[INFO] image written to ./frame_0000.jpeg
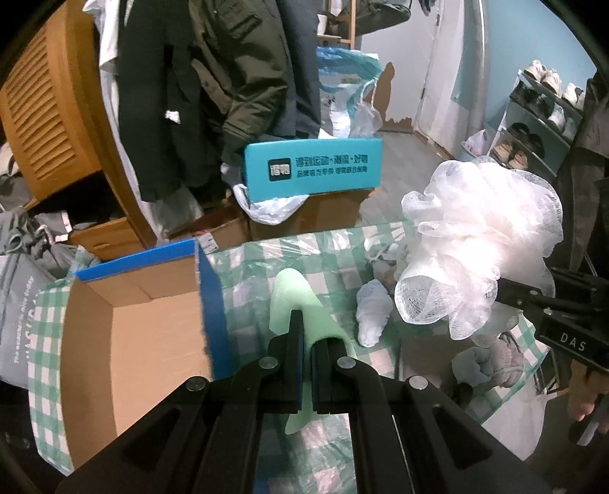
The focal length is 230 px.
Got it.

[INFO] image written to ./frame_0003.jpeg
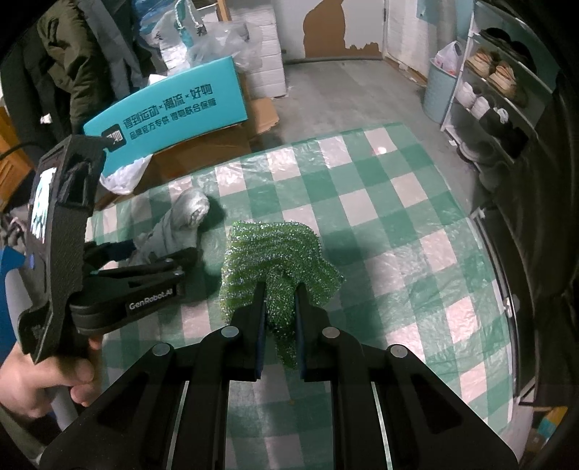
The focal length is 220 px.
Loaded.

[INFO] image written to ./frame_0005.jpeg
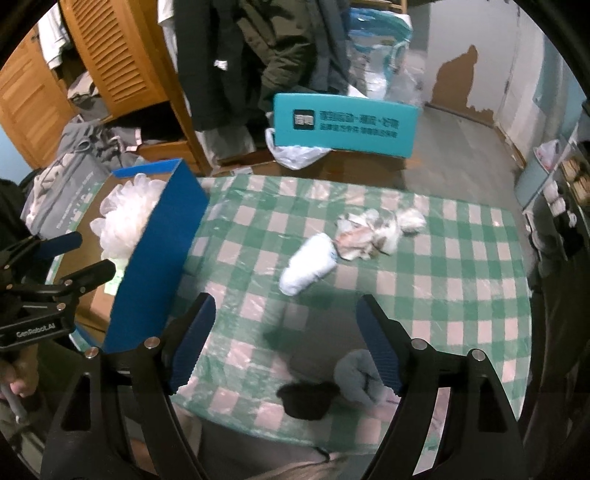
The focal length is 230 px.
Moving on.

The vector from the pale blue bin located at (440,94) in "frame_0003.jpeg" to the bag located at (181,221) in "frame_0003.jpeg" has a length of 1.083 meters.
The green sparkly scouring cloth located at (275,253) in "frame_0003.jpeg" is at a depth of 0.131 meters.
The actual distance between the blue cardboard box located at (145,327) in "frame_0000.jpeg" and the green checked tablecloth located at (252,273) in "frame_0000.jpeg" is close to 0.197 meters.
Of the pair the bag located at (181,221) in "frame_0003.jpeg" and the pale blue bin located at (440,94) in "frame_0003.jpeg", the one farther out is the pale blue bin.
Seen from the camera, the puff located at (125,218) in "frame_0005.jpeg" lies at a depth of 0.277 meters.
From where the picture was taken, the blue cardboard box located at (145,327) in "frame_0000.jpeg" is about 0.292 meters away.
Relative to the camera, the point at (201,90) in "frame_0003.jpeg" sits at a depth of 0.323 meters.
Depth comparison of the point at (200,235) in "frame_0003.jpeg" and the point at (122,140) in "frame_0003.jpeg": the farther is the point at (122,140) in "frame_0003.jpeg".
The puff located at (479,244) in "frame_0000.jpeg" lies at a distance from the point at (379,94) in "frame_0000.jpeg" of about 1.697 meters.
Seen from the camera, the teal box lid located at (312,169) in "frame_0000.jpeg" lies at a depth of 0.512 meters.
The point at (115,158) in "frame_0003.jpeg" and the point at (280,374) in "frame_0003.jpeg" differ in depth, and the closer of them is the point at (280,374) in "frame_0003.jpeg".
